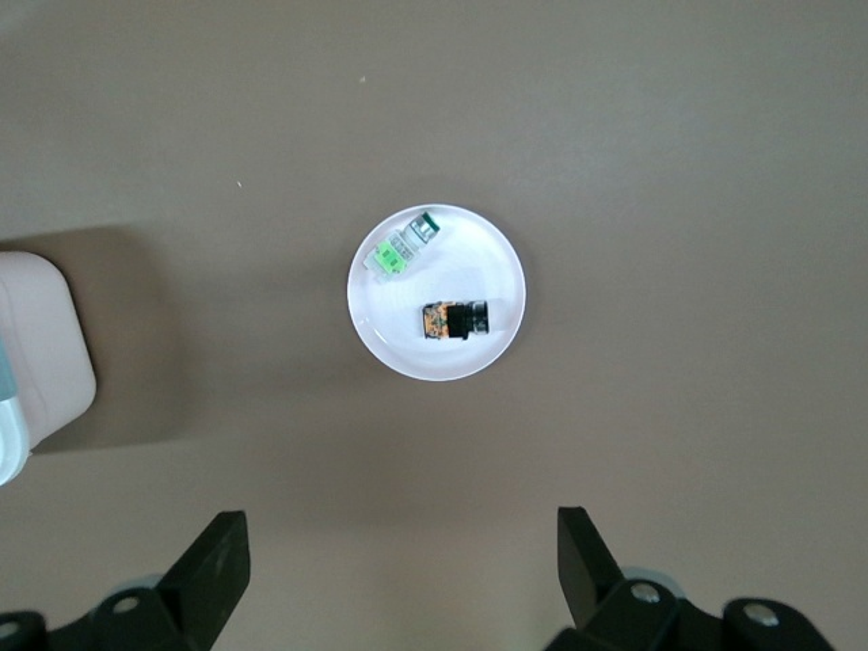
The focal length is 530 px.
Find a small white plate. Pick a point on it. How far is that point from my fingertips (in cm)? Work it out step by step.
Where the fingertips would meet: at (402, 518), depth ~ 16.4 cm
Small white plate: at (406, 347), depth ~ 57.2 cm
Forward = object depth - fingertip depth = 57.2 - 16.4 = 40.8 cm
Right of the fingertips ~ -2.3 cm
Down from the fingertips ~ -3.8 cm
Total distance = sqrt(forward**2 + right**2 + down**2) = sqrt(40.8**2 + (-2.3)**2 + (-3.8)**2) = 41.0 cm
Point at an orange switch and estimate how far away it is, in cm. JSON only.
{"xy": [456, 320], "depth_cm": 53.6}
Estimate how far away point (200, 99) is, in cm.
53.3
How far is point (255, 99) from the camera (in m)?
0.529
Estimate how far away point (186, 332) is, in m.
0.594
